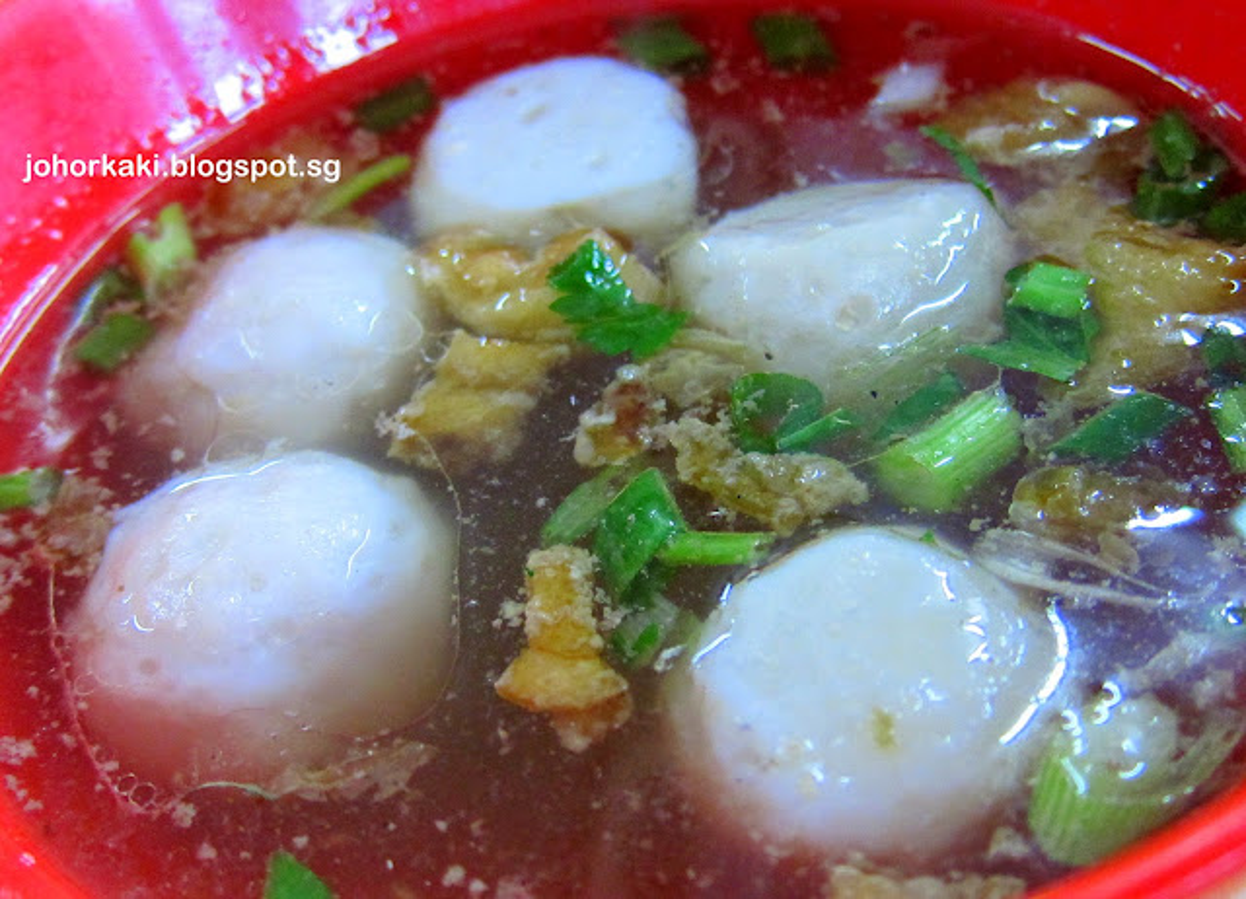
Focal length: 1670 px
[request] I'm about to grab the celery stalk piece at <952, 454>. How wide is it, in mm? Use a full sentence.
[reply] Side to side, the width of the celery stalk piece at <952, 454> is about 7 mm.
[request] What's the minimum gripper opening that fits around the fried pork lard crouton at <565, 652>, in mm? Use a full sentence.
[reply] The fried pork lard crouton at <565, 652> is roughly 10 mm across.
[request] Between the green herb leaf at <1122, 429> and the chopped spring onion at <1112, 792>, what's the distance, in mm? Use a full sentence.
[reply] distance from the green herb leaf at <1122, 429> to the chopped spring onion at <1112, 792> is roughly 38 mm
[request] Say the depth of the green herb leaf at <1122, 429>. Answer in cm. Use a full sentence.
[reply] The green herb leaf at <1122, 429> has a depth from the camera of 16.1 cm.
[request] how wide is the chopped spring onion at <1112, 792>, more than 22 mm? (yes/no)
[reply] no
